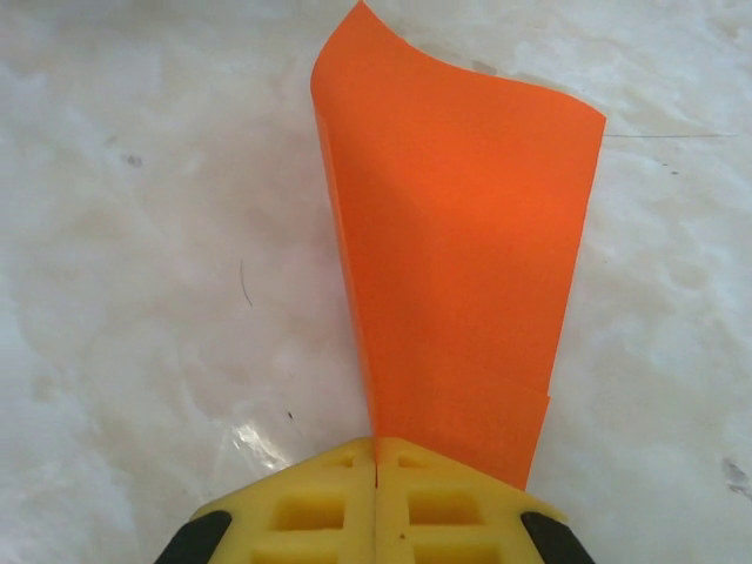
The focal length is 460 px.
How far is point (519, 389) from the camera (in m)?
0.117
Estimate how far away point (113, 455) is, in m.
0.099
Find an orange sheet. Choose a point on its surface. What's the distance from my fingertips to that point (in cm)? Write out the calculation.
Where the fingertips would meet: pixel (379, 461), depth ~ 9.3 cm
Orange sheet: pixel (461, 170), depth ~ 14.1 cm
Forward = object depth - fingertip depth = 14.1 - 9.3 = 4.8 cm
Right of the fingertips ~ 2.5 cm
Down from the fingertips ~ -7.1 cm
Straight-line distance = sqrt(forward**2 + right**2 + down**2) = sqrt(4.8**2 + 2.5**2 + (-7.1)**2) = 8.9 cm
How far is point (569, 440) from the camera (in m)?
0.114
